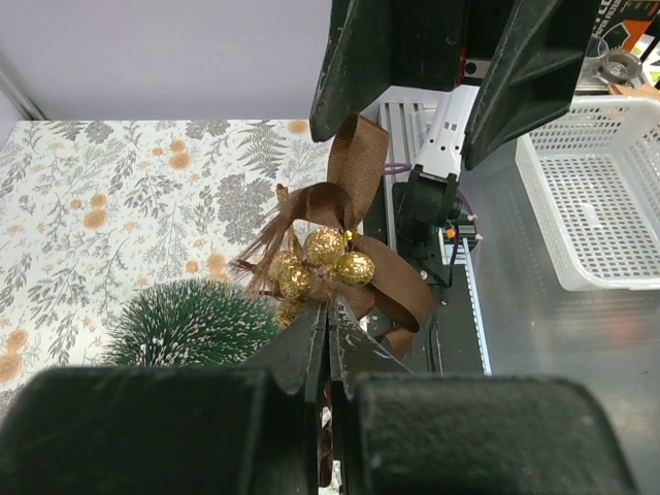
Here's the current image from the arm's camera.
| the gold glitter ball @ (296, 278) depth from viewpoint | 0.13 m |
